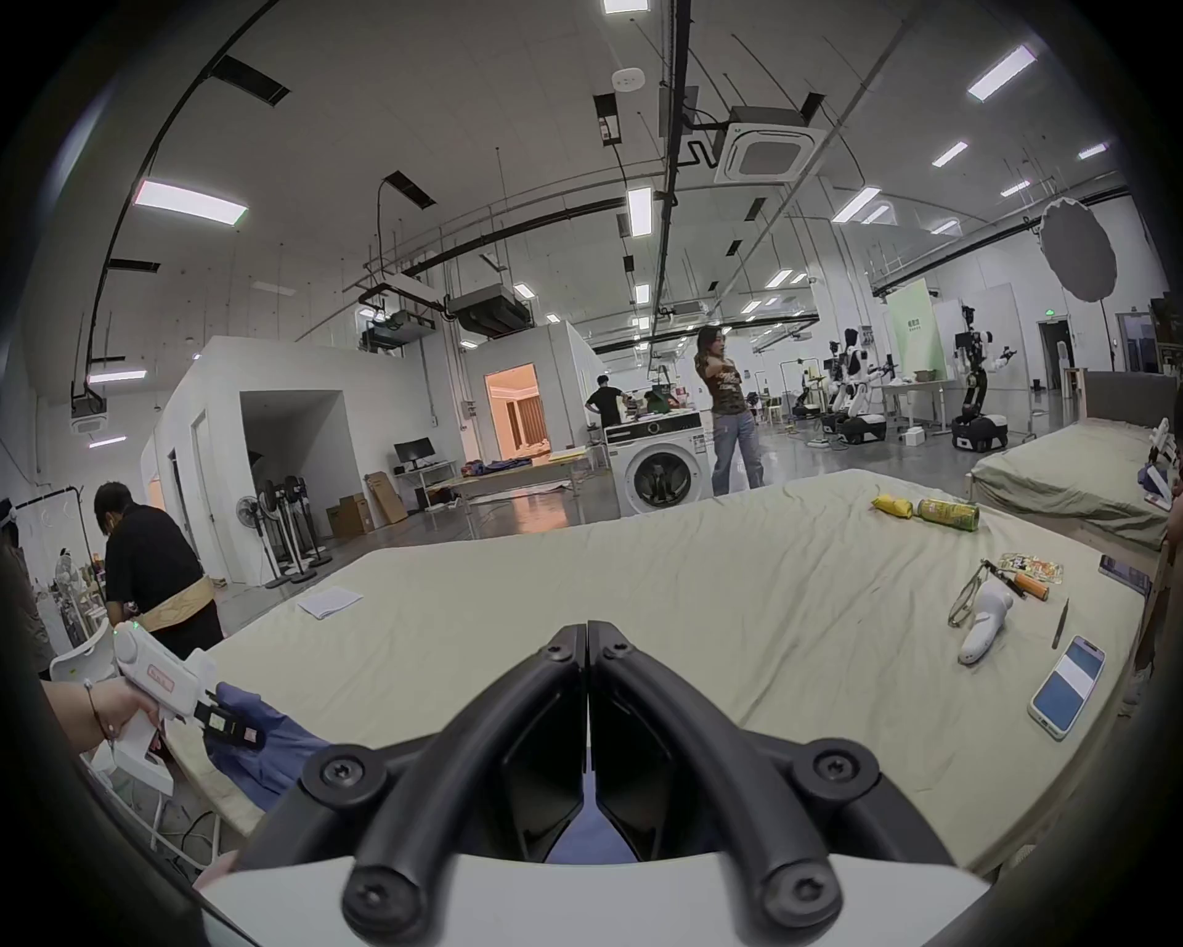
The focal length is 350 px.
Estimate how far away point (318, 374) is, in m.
4.171
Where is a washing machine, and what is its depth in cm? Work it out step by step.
Location: (659, 455)
Opposite edges: (612, 471), (711, 450)
Size in pixels = √((711 - 612)² + (471 - 450)²) = 101 px
Physical size ≈ 62.0 cm
Distance = focal length × physical size / size in pixels = 350 × 62.0 / 101 = 214.9 cm
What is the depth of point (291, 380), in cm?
366.7
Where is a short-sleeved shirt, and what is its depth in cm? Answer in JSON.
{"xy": [605, 396], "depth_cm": 616.5}
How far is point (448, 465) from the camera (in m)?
6.491
